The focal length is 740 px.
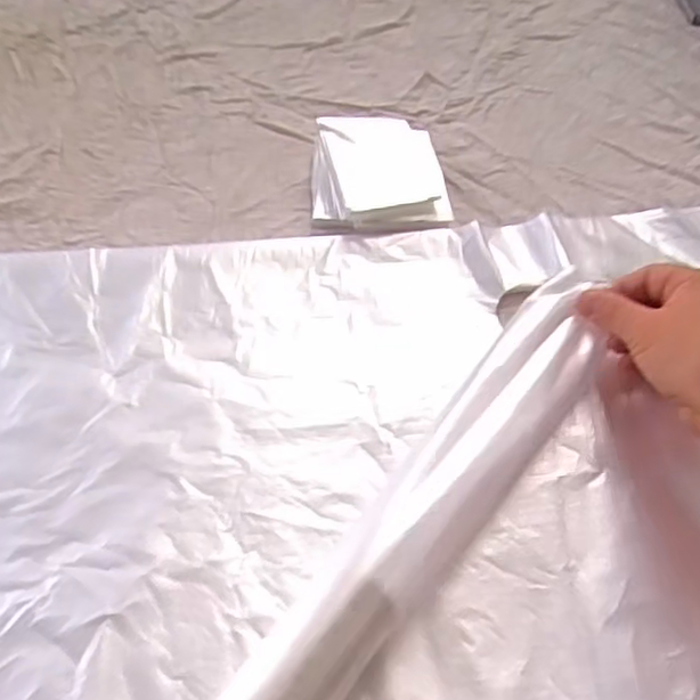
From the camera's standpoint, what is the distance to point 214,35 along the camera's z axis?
0.612 metres

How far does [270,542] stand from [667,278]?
0.250 metres

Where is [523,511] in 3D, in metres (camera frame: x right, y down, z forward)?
(0.089, 0.082, 0.377)

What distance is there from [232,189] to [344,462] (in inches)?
8.81

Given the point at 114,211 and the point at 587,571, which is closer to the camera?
the point at 587,571

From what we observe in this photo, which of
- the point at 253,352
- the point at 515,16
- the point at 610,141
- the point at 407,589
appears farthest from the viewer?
the point at 515,16

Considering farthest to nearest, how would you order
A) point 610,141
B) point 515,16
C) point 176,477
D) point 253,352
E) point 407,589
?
point 515,16, point 610,141, point 253,352, point 176,477, point 407,589

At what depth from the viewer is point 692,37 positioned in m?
0.621

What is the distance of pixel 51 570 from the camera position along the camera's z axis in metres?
0.350

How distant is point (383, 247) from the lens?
474mm

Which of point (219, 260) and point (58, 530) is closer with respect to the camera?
point (58, 530)

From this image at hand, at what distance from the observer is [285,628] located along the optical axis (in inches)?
12.48

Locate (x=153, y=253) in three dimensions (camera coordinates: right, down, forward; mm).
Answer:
(-123, -60, 460)

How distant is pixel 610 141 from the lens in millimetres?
549

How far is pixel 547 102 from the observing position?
57.5 centimetres

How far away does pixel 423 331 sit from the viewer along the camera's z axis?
44.0 centimetres

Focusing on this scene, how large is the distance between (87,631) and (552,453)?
9.67 inches

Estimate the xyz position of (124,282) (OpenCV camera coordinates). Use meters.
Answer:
(-0.136, -0.041, 0.446)

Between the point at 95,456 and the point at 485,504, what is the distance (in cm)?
20.2

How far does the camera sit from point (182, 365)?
41.6cm

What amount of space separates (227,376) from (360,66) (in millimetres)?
312

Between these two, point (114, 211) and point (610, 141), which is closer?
point (114, 211)

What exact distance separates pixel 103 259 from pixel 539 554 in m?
0.306
